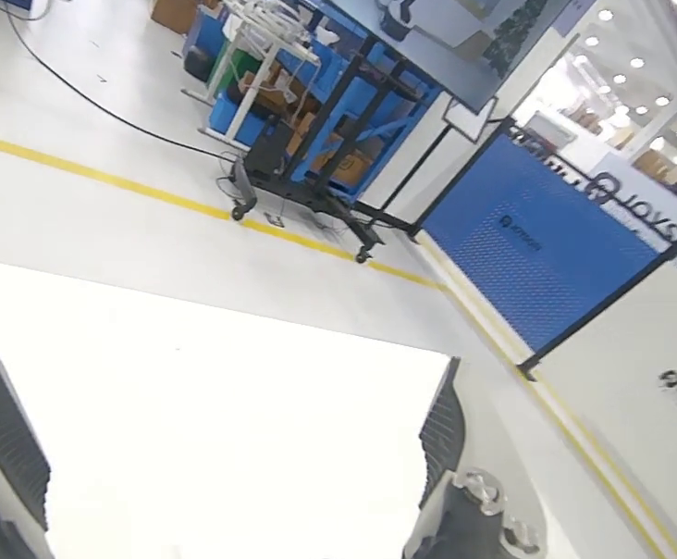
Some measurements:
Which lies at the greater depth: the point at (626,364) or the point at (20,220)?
Of the point at (626,364) and the point at (20,220), the more distant from the viewpoint is the point at (626,364).
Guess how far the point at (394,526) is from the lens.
In camera coordinates, the point at (394,526) has a depth of 44.5 centimetres.
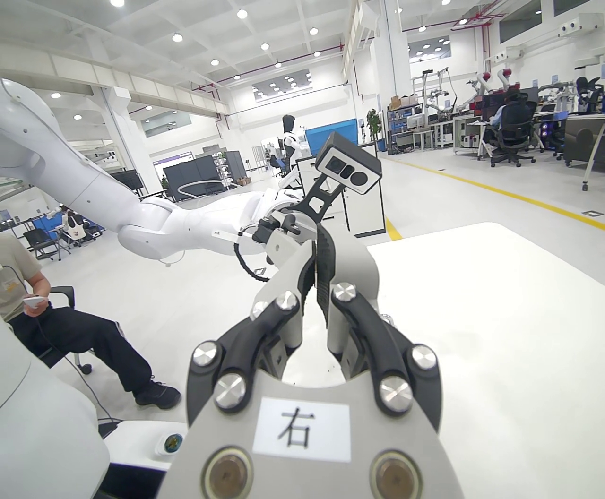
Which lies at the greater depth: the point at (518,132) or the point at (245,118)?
Of the point at (518,132) and the point at (245,118), the more distant from the viewpoint is the point at (245,118).
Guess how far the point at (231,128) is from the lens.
In camera coordinates, the point at (231,128) has a depth of 600.7 centimetres.
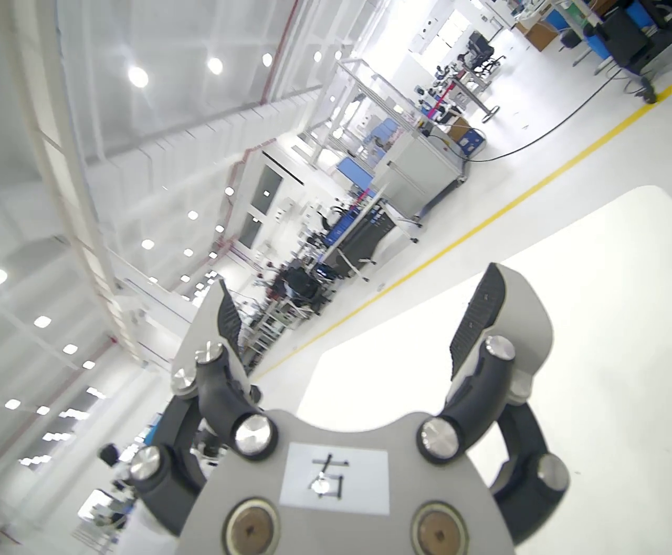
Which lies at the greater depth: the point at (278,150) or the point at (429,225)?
Of the point at (278,150) and the point at (429,225), the more distant from the viewpoint is the point at (278,150).
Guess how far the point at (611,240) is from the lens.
In camera coordinates, the point at (611,240) has a depth of 30.0 centimetres.
